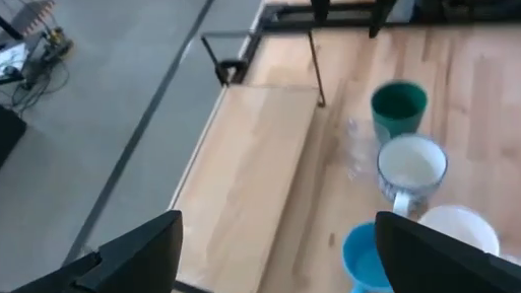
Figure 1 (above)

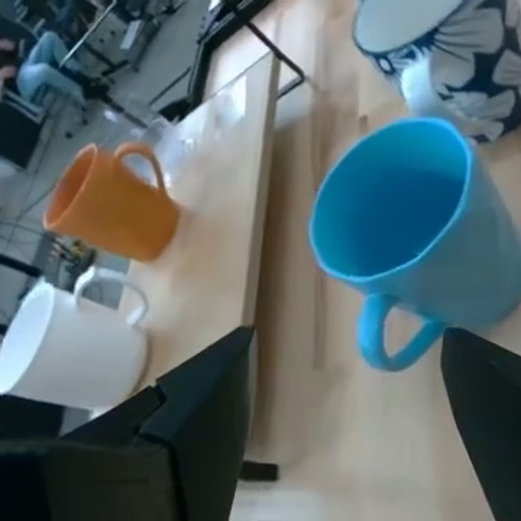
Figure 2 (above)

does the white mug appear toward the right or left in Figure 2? left
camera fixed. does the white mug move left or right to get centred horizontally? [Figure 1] left
